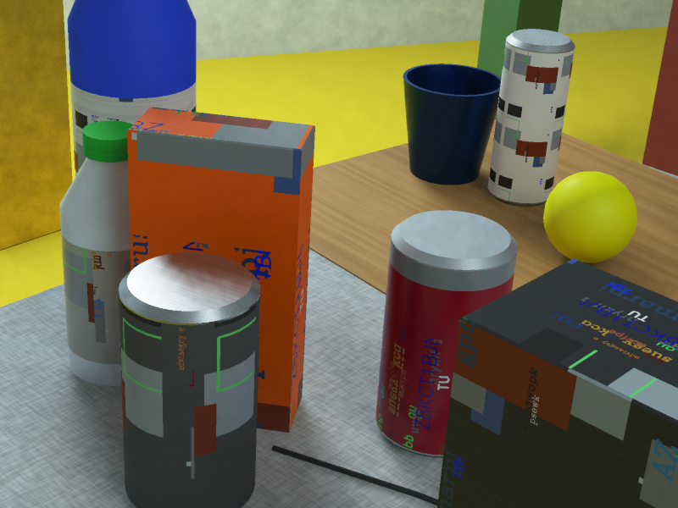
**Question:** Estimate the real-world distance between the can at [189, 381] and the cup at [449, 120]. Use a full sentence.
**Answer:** Measured point to point, the can at [189, 381] and the cup at [449, 120] are 46.4 centimeters apart.

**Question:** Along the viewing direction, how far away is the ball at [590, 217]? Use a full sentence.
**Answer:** The estimated depth of the ball at [590, 217] from the camera is 81.1 centimeters.

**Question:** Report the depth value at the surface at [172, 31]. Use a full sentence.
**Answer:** The range from the camera to the surface at [172, 31] is 67.1 centimeters.

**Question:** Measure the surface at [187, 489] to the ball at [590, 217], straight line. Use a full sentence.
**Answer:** Measured point to point, the surface at [187, 489] and the ball at [590, 217] are 38.2 centimeters apart.

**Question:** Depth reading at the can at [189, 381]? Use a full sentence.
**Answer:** The distance from the camera to the can at [189, 381] comes out to 52.8 centimeters.

